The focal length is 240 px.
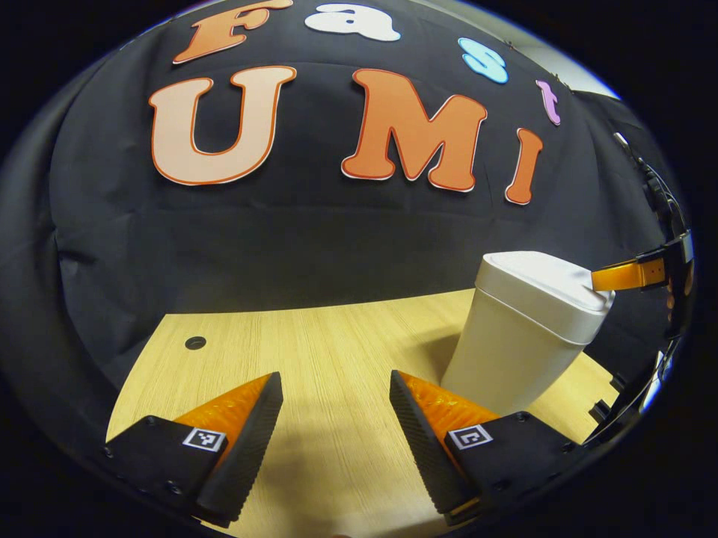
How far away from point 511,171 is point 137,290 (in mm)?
1117

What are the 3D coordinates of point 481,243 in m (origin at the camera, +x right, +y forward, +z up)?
(0.389, 0.686, 0.091)

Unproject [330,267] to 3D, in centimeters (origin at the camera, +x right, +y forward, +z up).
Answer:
(-6.6, 56.3, 0.3)

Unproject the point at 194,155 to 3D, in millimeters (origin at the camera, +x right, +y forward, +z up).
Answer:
(-300, 325, 249)

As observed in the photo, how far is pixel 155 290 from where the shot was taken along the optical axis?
42.8 cm

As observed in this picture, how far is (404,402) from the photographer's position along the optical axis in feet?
0.35

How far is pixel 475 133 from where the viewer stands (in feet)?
1.57

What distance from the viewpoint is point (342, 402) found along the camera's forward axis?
357mm

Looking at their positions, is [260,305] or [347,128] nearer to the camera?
[347,128]

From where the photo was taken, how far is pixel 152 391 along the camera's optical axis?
10.44 inches

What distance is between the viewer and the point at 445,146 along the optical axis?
0.48 metres

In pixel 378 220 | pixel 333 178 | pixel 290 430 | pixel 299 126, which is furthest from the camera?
pixel 378 220

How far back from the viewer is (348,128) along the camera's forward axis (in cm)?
39.9

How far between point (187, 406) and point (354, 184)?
588 millimetres

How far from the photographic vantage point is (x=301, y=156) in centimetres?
40.5

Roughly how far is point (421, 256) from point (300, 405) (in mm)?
499

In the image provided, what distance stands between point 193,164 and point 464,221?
2.214 feet

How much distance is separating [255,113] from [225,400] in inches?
19.01

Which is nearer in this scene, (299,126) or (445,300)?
(299,126)

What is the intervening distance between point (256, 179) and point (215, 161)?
0.10 m

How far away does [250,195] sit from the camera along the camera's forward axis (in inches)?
16.26

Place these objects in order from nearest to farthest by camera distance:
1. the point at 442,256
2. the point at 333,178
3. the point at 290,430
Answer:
the point at 290,430 → the point at 333,178 → the point at 442,256

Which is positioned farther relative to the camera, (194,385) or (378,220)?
(378,220)
